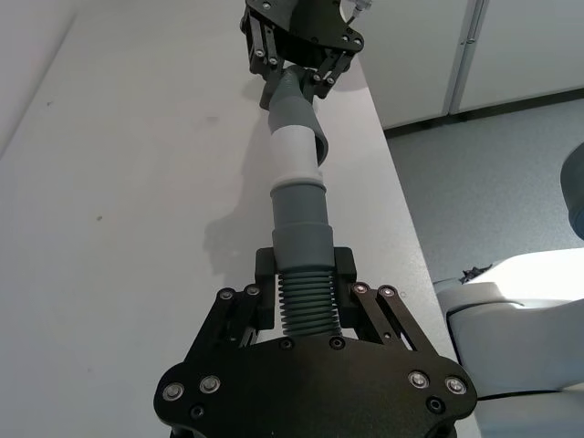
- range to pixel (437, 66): 124.6 centimetres
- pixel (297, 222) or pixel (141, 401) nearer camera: Pixel (297, 222)
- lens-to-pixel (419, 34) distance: 114.3 centimetres
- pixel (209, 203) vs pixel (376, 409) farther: Pixel (209, 203)
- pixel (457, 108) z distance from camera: 141.1 centimetres
